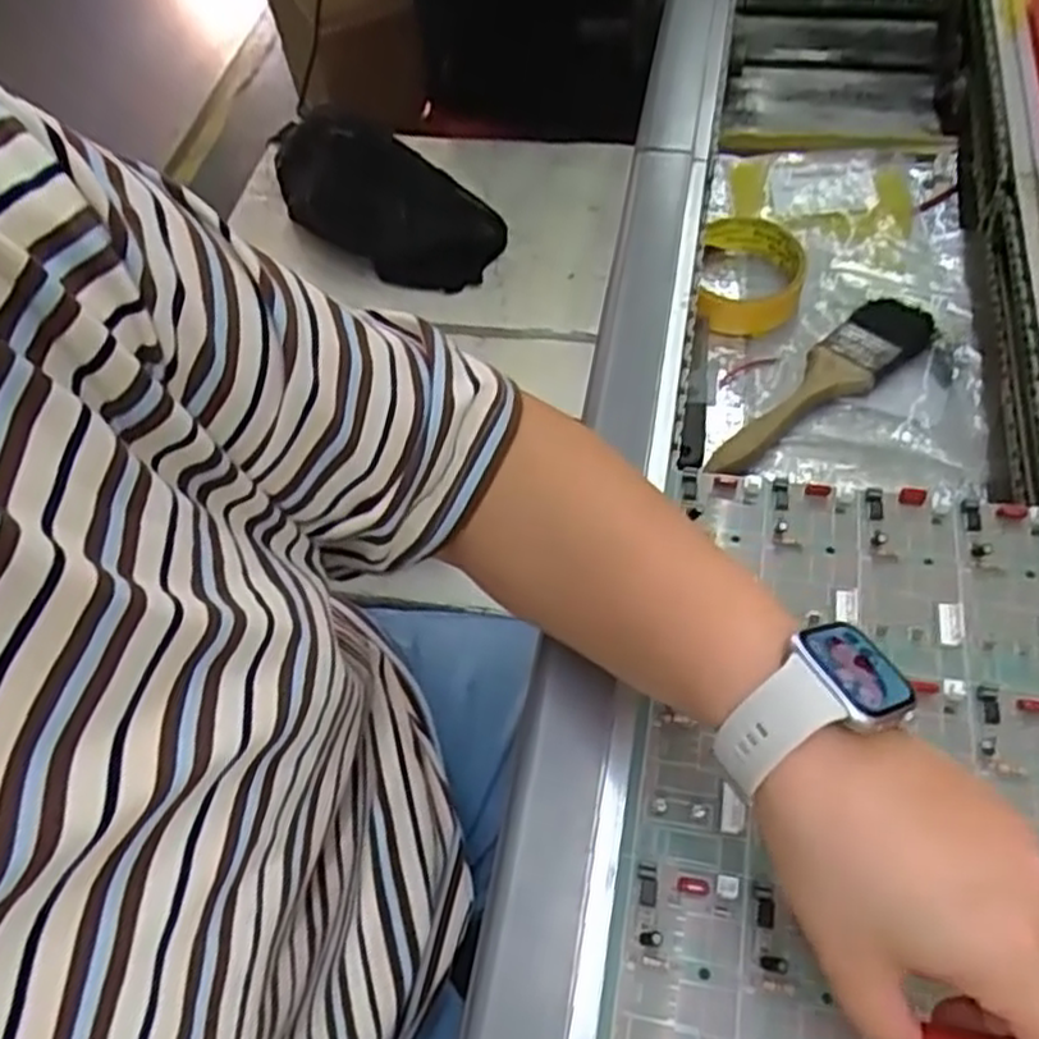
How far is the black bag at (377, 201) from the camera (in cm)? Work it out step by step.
Edge pixels: (277, 136), (483, 273)
Real size across the line of sight ≈ 24.8 cm
Size in the image = √((483 − 277)² + (273 − 136)²) = 247 px
Focal length ≈ 880 px
Depth = focal length × real size / size in the image = 880 × 24.8 / 247 = 88.4 cm
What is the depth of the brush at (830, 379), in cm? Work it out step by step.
Edge pixels: (706, 472), (921, 309)
Real size across the line of sight ≈ 17.4 cm
Size in the image = √((921 − 706)² + (472 − 309)²) = 270 px
Depth = focal length × real size / size in the image = 880 × 17.4 / 270 = 56.7 cm
